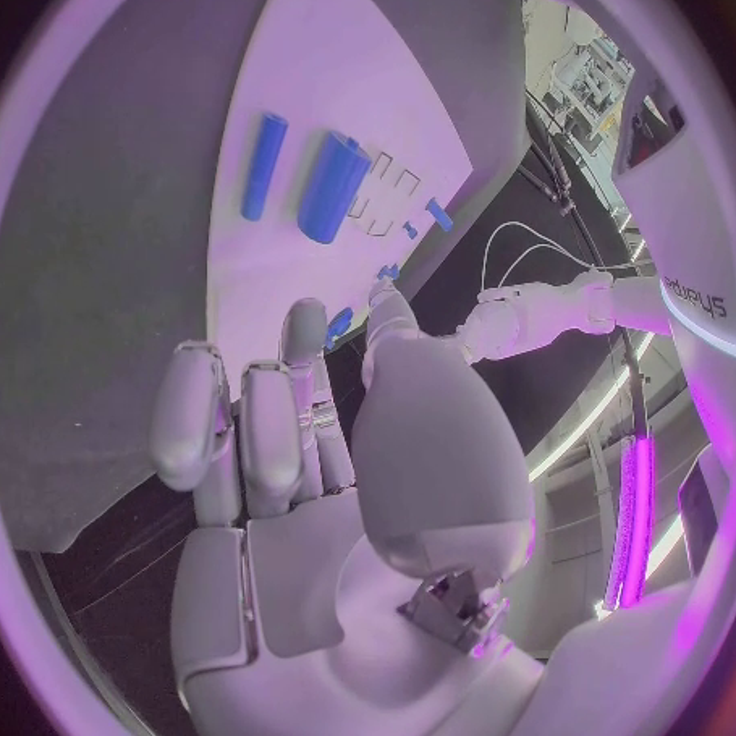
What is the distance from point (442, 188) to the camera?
0.284 meters

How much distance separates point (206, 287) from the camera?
0.133 metres

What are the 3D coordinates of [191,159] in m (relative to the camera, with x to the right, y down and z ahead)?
(-0.087, -0.083, 0.067)

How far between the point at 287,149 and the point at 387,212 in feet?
0.414

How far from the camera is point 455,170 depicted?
10.46 inches

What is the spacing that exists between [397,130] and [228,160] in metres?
0.140

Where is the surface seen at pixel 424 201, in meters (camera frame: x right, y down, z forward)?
(0.084, -0.193, 0.276)

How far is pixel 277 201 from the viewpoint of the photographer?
0.125m

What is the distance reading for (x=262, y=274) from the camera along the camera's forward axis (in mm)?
167

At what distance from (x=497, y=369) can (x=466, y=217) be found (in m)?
0.752

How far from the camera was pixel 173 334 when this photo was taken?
0.438 ft

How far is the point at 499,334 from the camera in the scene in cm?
36.9

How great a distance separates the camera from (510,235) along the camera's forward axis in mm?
618

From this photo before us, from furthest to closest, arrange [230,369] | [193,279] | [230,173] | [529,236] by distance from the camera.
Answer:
1. [529,236]
2. [230,369]
3. [193,279]
4. [230,173]

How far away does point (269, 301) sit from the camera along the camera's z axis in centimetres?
20.0

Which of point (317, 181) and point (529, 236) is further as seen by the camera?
point (529, 236)

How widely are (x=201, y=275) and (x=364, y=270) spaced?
0.770 feet

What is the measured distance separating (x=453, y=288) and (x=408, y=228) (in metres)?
0.597

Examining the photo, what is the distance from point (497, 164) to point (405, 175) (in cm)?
38.8

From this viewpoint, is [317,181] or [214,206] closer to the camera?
[214,206]

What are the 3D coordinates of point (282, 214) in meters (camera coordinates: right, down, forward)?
(-0.062, -0.090, 0.136)

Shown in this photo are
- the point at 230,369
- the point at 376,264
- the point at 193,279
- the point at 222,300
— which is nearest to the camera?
the point at 193,279

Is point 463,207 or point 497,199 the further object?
point 497,199
